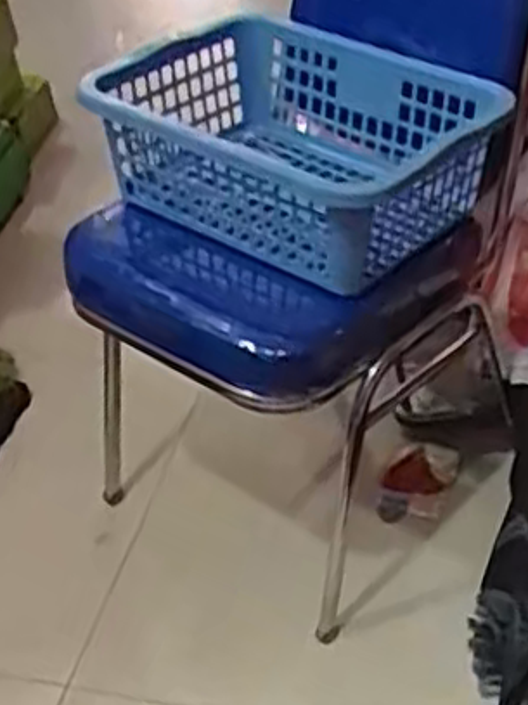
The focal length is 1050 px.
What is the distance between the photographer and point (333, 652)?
1.313 m

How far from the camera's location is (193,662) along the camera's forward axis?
4.405 ft

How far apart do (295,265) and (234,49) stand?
13.68 inches

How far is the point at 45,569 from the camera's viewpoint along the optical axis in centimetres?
148.0

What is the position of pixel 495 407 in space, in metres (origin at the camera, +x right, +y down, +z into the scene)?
(0.329, 0.078, 1.473)

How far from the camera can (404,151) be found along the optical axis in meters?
1.300

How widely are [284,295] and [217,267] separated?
0.092 metres

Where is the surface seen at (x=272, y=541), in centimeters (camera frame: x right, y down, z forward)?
(1.2, 26.0, 143.8)

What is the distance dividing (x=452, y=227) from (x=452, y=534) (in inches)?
17.97

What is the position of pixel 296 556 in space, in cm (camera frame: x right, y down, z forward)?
(4.4, 27.7, 141.1)

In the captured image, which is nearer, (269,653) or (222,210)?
(222,210)

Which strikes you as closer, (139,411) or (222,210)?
(222,210)

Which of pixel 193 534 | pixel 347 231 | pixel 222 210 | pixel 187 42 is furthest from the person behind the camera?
pixel 193 534

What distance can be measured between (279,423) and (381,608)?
0.299 meters

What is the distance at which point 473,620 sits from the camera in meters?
1.262

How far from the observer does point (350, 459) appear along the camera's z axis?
138.3 centimetres

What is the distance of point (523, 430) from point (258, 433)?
373 mm

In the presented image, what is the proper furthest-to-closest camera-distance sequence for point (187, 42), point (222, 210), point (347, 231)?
point (187, 42), point (222, 210), point (347, 231)

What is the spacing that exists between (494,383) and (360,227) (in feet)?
1.642

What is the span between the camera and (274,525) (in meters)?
1.451

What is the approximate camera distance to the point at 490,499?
1.457 m

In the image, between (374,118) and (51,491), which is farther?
(51,491)

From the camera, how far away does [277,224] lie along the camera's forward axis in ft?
3.718
